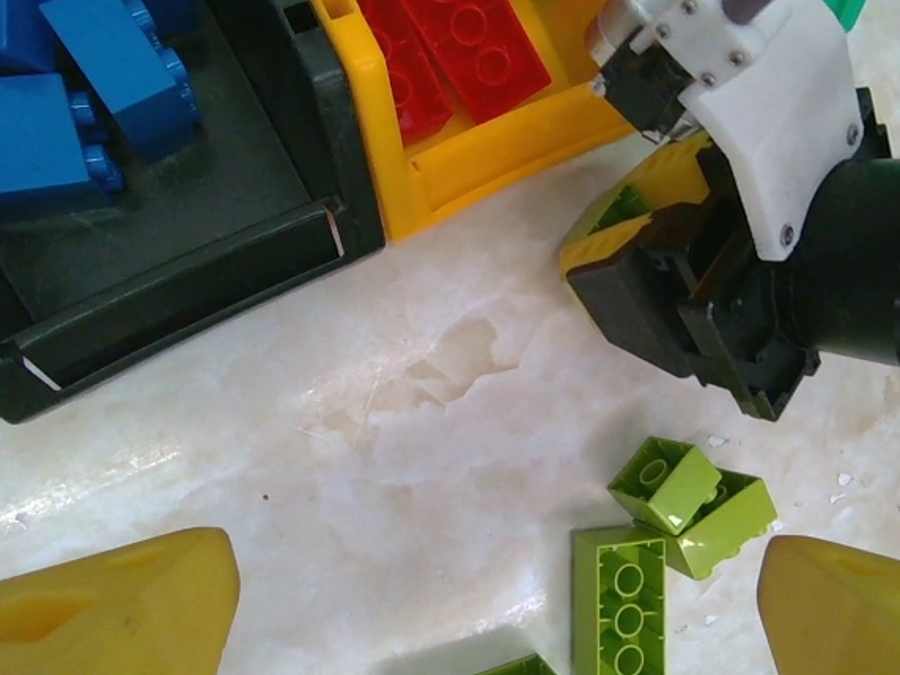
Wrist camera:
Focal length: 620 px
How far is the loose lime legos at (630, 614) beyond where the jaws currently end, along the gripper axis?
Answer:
roughly 0.104 metres
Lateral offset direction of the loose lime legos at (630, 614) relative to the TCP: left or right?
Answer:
right
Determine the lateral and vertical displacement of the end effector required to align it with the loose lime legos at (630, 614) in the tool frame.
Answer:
right by 0.053 metres, down by 0.135 metres
